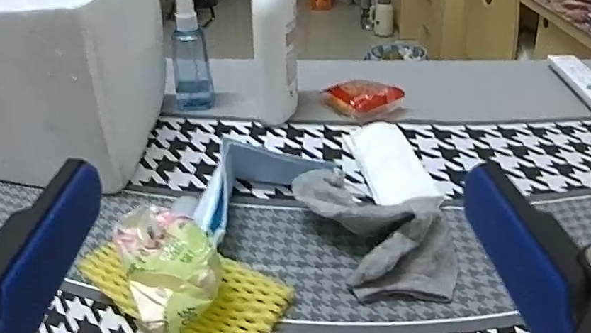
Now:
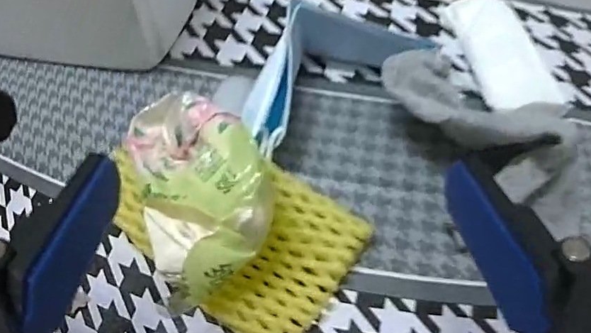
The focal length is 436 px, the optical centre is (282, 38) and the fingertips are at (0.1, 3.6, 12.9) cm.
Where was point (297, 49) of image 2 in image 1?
[229, 175]
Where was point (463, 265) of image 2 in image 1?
[364, 313]
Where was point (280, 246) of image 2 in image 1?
[226, 306]
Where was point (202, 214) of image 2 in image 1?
[173, 277]
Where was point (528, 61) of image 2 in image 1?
[411, 169]
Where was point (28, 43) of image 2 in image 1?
[15, 170]
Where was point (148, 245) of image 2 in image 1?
[133, 306]
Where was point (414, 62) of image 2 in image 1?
[316, 178]
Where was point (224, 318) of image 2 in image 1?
out of view
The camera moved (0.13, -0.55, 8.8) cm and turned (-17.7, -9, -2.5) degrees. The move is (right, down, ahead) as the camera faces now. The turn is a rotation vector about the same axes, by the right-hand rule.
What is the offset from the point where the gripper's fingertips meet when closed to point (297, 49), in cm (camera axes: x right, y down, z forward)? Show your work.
In image 1: (229, 175)
Lens distortion: too large to triangulate
Depth by eye: about 24.6 cm
Right of the camera = (x - centre x) * depth / focal length = (297 - 282) * 24.6 / 436 = 0.8 cm
Down from the camera = (y - centre y) * depth / focal length = (49 - 38) * 24.6 / 436 = 0.6 cm
From the fingertips = (right, down, depth) - fingertips = (0.8, 0.6, 24.6) - (0.1, 3.6, 12.9) = (0.7, -3.0, 11.7) cm
Would closing now pinch that exact spot? no
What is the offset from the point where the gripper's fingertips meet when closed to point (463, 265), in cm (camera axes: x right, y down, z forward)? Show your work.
In image 1: (364, 313)
Lens distortion: too large to triangulate
Depth by eye: about 15.6 cm
Right of the camera: about 7.7 cm
Down from the camera: about 9.7 cm
From the fingertips = (right, down, depth) - fingertips = (7.7, 9.7, 15.6) - (0.1, 3.6, 12.9) = (7.6, 6.1, 2.7) cm
Would closing now pinch that exact spot? no
